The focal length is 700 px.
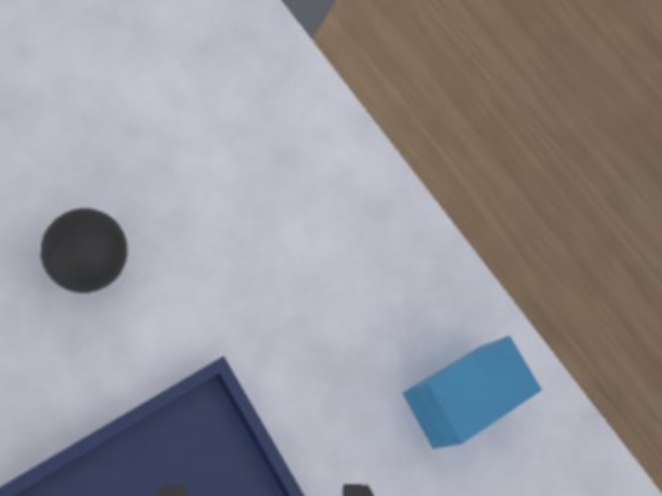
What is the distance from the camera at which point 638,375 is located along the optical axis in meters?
0.775

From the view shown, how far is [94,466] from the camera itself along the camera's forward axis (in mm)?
328

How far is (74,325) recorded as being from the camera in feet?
1.144

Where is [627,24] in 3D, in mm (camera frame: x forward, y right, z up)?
(586, 240, 182)

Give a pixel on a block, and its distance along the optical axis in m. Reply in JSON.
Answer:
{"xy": [472, 393], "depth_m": 0.392}

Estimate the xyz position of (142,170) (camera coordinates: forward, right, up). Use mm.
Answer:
(392, -108, 45)

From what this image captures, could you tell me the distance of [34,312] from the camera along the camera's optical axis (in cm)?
34.3

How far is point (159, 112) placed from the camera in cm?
40.9

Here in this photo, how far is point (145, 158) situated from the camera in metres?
0.395

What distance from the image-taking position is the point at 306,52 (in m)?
0.468

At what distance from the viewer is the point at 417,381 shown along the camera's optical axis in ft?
1.362

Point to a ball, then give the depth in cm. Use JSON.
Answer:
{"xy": [83, 250], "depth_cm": 32.2}
